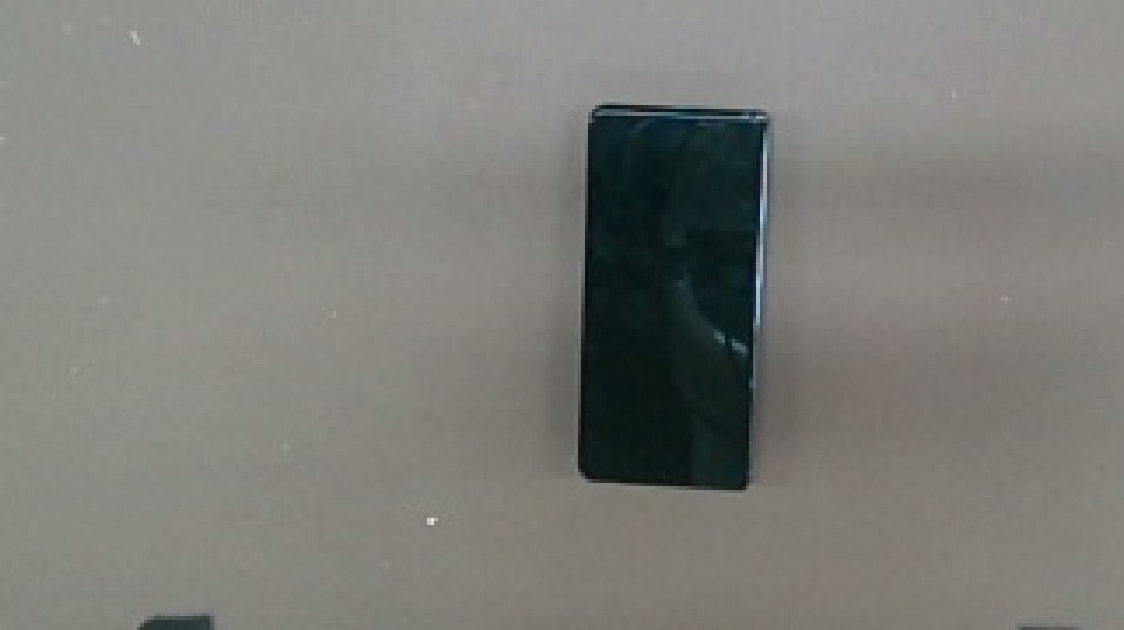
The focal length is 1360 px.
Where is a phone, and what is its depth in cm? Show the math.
Location: (677, 176)
Endpoints: (662, 483), (680, 108)
Span in the image = √((680 − 662)² + (483 − 108)²) = 375 px
Real span ≈ 15.5 cm
Distance from the camera = focal length × real span / span in the image = 1360 × 15.5 / 375 = 56.2 cm
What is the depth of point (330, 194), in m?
0.557
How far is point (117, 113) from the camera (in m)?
0.553
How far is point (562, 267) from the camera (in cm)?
56.0
